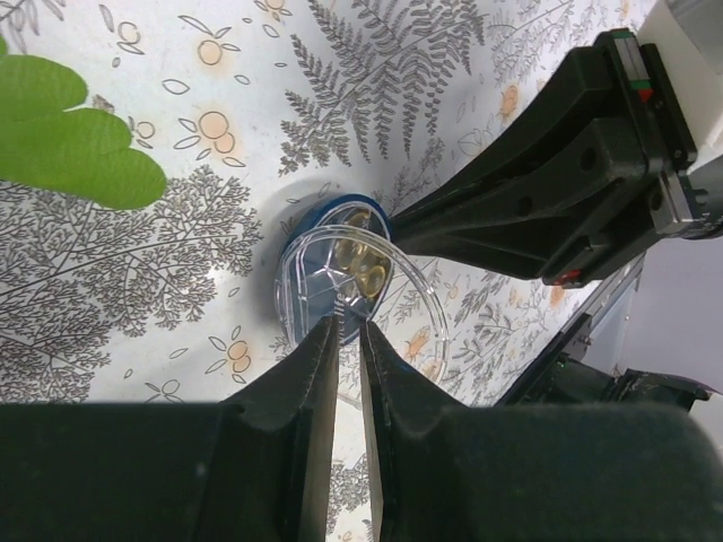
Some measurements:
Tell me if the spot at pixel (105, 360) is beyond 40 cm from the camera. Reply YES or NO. NO.
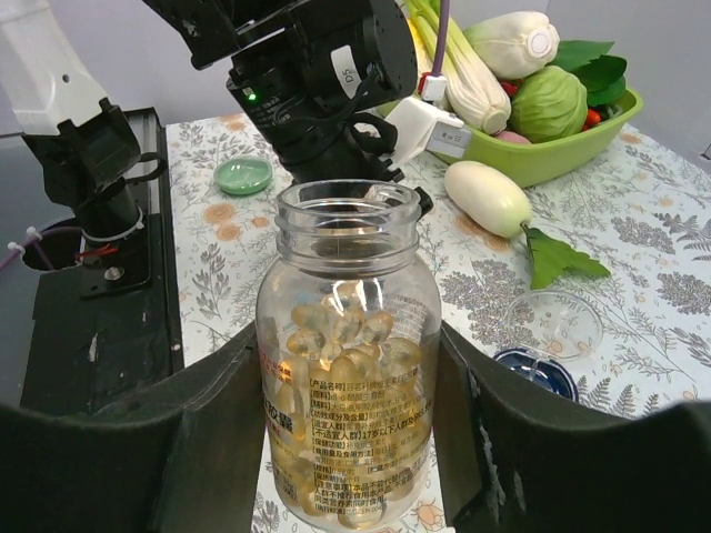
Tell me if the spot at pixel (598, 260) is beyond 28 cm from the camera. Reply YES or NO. YES.
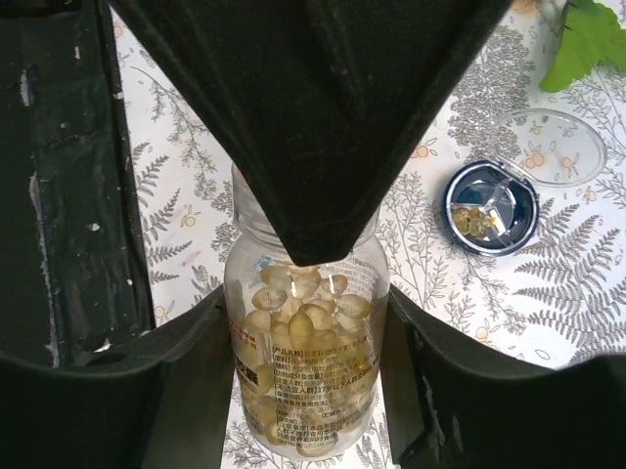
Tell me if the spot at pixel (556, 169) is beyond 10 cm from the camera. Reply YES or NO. YES.
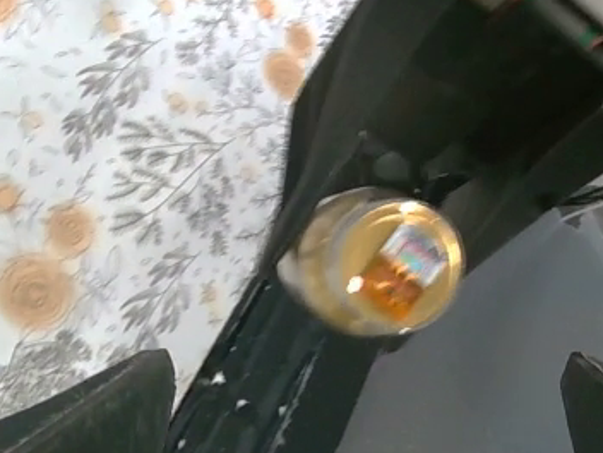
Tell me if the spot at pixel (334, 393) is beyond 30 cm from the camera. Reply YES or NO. YES.
